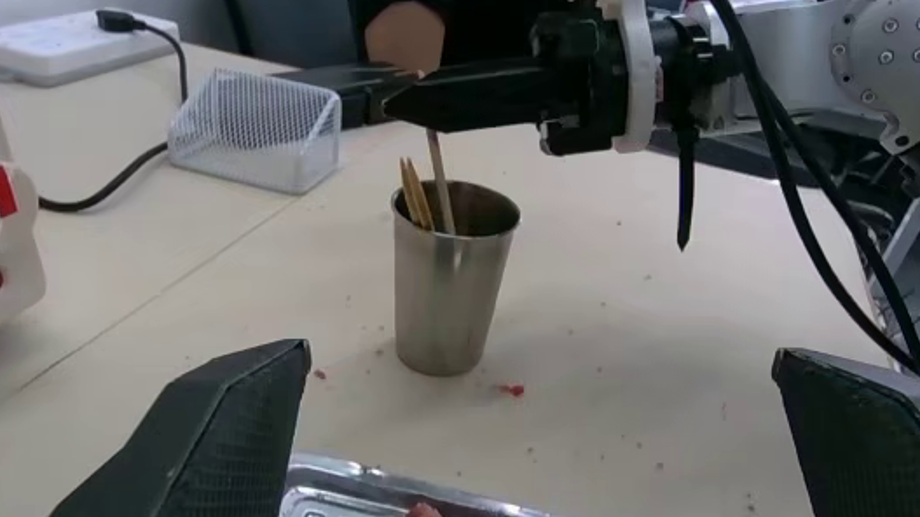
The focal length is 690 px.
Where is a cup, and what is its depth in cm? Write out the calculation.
Location: (447, 280)
Edge pixels: (455, 180), (459, 374)
Size in the image = sqrt((459 - 455)**2 + (374 - 180)**2) = 194 px
Actual size ~ 9.5 cm
Depth = focal length * actual size / size in the image = 690 * 9.5 / 194 = 33.8 cm
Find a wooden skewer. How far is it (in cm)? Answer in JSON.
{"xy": [442, 191], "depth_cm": 30.8}
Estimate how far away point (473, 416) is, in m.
0.32
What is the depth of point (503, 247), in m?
0.30
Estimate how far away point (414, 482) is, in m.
0.27
